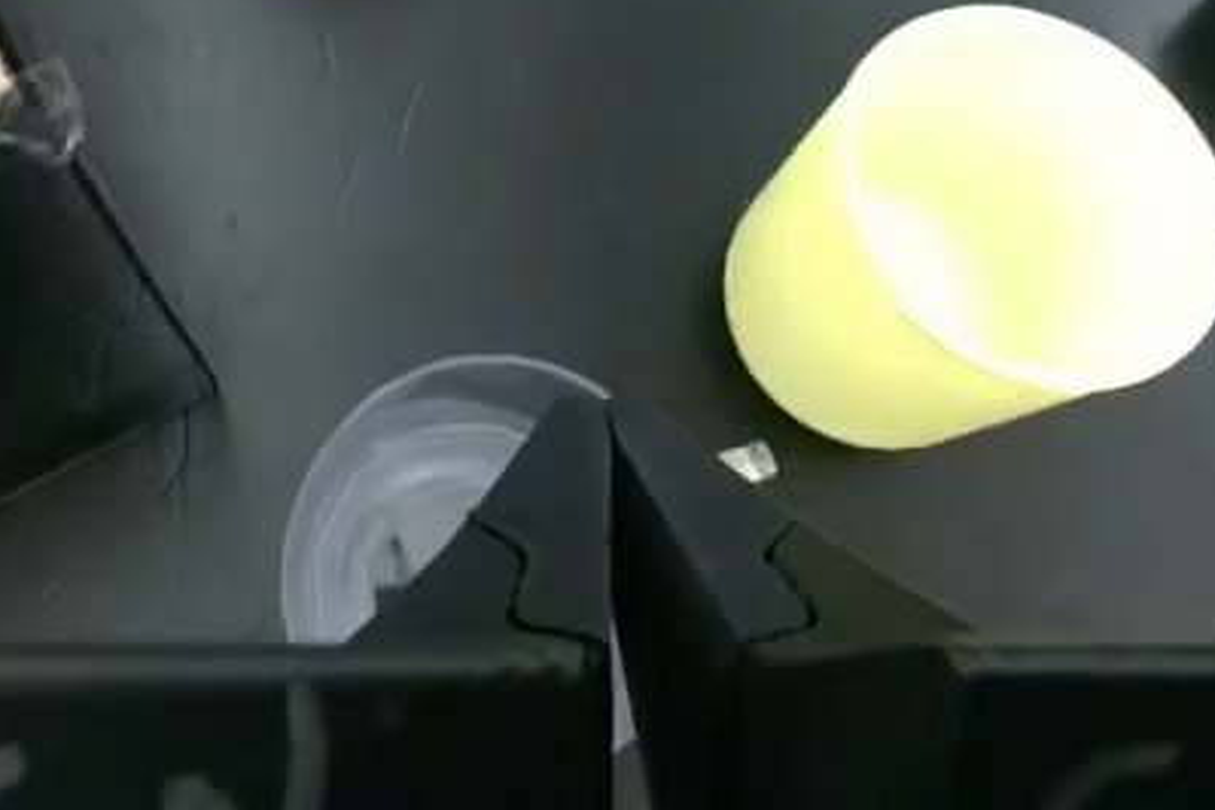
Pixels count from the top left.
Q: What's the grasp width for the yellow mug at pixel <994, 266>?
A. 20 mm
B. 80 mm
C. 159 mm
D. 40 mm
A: B. 80 mm
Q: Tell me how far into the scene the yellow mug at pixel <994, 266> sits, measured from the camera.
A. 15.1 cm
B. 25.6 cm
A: B. 25.6 cm
